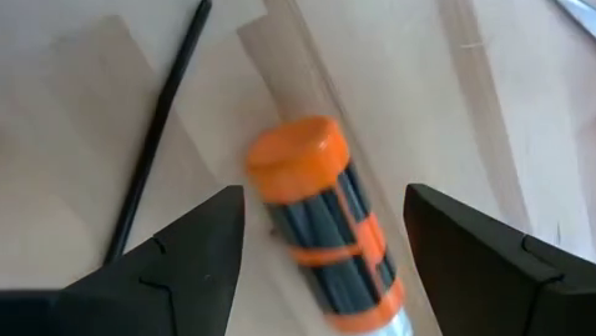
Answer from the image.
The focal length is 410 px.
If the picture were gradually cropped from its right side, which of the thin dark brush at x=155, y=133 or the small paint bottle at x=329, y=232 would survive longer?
the thin dark brush
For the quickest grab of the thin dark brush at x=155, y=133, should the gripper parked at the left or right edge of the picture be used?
left
